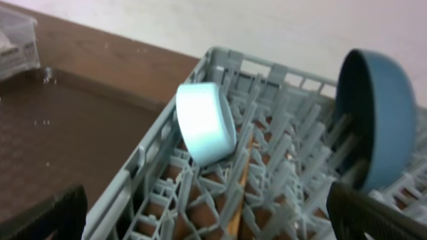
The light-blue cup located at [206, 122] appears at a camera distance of 27.1 cm.
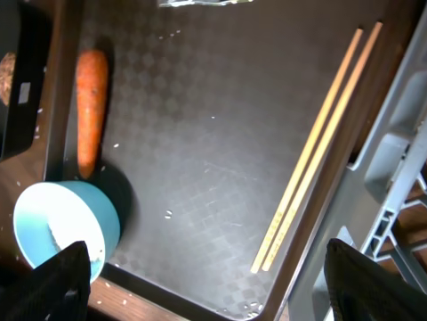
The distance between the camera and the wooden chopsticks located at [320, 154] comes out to 25.4 cm.
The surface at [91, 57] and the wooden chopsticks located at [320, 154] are 23.3 cm apart.
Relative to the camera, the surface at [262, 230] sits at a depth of 28.7 cm.
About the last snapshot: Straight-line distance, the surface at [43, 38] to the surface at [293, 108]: 26.8 cm.
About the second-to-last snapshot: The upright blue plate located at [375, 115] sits 24.4 cm from the camera.
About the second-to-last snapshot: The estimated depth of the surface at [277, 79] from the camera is 48.7 cm.
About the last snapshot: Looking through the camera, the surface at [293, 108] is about 25.5 cm away.
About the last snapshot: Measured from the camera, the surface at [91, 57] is 27.7 cm away.
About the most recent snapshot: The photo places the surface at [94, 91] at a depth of 28.4 cm.
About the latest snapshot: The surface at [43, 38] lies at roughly 30.3 cm from the camera.
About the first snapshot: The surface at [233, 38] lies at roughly 59.5 cm from the camera.
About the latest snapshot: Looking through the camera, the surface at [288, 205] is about 27.2 cm away.
